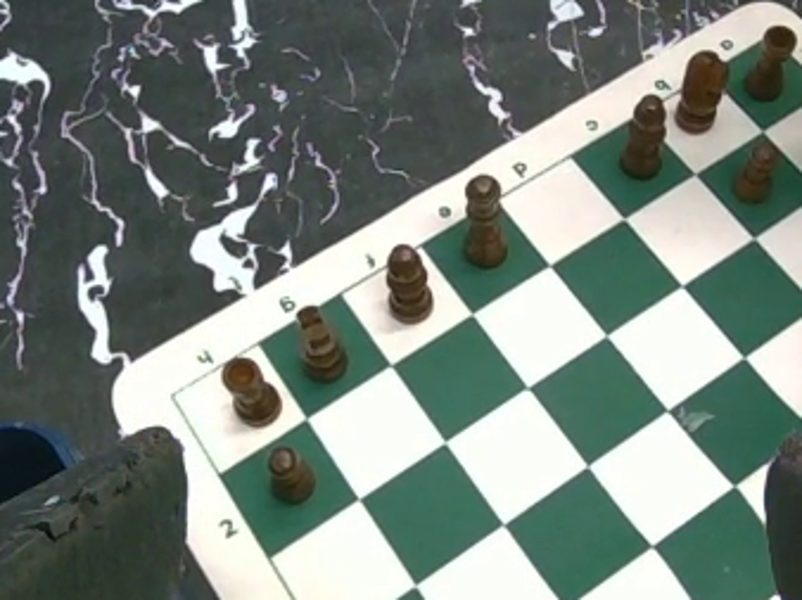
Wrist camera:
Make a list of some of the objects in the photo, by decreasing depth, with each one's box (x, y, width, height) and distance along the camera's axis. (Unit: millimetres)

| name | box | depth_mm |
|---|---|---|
| brown wooden chess piece | [743, 26, 54, 76] | 429 |
| brown wooden chess piece | [619, 95, 48, 85] | 409 |
| brown wooden chess piece | [733, 140, 48, 64] | 406 |
| brown wooden chess piece | [676, 50, 52, 83] | 405 |
| brown wooden chess piece | [465, 175, 40, 93] | 390 |
| brown wooden chess piece | [387, 244, 47, 81] | 383 |
| brown wooden chess piece | [297, 306, 52, 78] | 368 |
| brown wooden chess piece | [221, 358, 61, 69] | 367 |
| brown wooden chess piece | [266, 446, 50, 59] | 354 |

